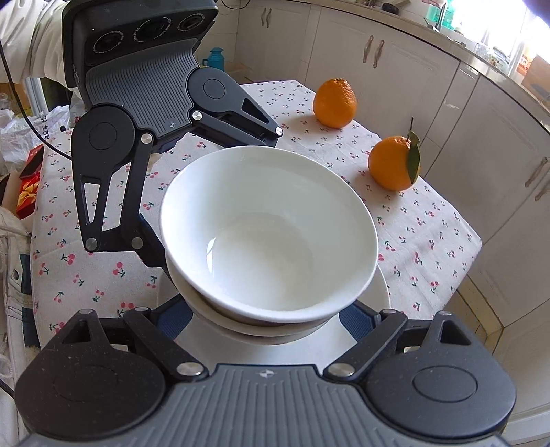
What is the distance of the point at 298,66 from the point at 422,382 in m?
1.571

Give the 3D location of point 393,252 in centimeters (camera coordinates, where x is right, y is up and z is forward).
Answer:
(15.4, -2.0, 28.4)

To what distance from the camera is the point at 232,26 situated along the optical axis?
1457 millimetres

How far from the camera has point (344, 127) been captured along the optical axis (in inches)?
17.59

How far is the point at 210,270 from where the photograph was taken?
13.5 cm

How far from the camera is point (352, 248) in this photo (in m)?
0.125

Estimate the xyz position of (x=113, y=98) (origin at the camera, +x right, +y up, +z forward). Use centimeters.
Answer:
(-9.4, 8.4, 12.0)

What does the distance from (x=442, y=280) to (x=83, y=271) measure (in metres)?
0.421

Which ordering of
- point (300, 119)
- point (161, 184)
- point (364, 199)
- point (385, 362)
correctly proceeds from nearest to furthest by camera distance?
point (385, 362) < point (161, 184) < point (364, 199) < point (300, 119)

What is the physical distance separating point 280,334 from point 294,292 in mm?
38

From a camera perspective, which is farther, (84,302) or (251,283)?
(84,302)

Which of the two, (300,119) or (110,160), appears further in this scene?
(300,119)

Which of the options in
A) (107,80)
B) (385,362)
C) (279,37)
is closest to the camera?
(385,362)

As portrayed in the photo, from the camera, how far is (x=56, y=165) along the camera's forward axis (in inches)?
11.58

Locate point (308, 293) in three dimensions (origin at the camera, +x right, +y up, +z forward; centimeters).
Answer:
(2.2, -3.0, 13.2)

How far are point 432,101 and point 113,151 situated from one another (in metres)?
1.048

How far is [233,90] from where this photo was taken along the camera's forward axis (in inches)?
6.74

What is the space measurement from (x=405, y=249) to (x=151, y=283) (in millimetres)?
290

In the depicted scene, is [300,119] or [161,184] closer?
[161,184]

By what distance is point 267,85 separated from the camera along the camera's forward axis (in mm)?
526

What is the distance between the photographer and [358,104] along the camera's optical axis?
1.040 meters

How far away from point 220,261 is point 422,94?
104.2cm

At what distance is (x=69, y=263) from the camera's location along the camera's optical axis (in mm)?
213
